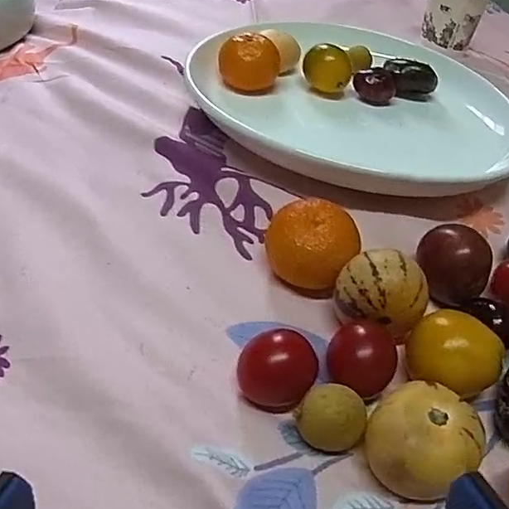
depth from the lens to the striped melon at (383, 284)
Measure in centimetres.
I'd say 20.2 centimetres.
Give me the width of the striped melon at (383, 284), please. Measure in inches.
Around 1.6 inches across.
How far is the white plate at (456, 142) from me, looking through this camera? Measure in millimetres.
Approximately 334 millimetres.
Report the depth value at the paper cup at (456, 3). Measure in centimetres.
The paper cup at (456, 3) sits about 40.5 centimetres away.
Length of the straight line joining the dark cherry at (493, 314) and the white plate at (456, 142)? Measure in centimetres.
Looks like 18.6 centimetres.
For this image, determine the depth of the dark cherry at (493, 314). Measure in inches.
The camera is 8.3 inches from the dark cherry at (493, 314).
